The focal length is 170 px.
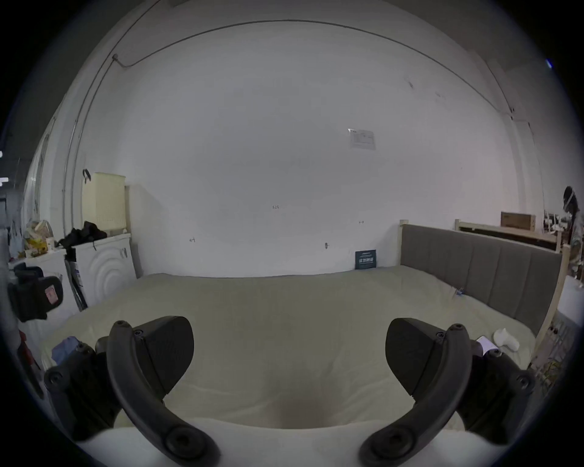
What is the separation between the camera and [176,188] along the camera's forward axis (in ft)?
3.583

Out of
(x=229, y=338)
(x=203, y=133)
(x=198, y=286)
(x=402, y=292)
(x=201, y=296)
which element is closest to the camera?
(x=229, y=338)

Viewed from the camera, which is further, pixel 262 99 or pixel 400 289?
pixel 262 99

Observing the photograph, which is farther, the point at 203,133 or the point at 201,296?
the point at 203,133

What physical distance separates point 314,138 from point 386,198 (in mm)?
690

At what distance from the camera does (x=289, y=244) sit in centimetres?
117.1

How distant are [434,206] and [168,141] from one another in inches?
92.16

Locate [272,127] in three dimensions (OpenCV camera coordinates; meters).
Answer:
(-0.137, -0.754, 1.072)

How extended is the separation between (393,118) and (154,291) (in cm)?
216.8

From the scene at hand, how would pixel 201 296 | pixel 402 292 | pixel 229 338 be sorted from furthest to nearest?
1. pixel 201 296
2. pixel 402 292
3. pixel 229 338

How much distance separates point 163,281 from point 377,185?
169.9 centimetres

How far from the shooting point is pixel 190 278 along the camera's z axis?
3.593 feet

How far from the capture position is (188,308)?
66.6cm

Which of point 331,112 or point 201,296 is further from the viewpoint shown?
point 331,112

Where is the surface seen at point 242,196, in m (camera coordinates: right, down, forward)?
(-0.333, -0.252, 1.123)

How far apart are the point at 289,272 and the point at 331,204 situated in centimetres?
55.1

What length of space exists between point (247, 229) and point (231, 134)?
0.707 meters

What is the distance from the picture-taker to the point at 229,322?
59.5cm

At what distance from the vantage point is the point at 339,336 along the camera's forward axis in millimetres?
499

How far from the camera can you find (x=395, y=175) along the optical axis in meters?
1.145

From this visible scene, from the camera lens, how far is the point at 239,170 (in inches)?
43.31

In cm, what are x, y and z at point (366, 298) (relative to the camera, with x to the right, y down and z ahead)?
(35.3, 30.2, 73.2)

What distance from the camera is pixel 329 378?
0.334m
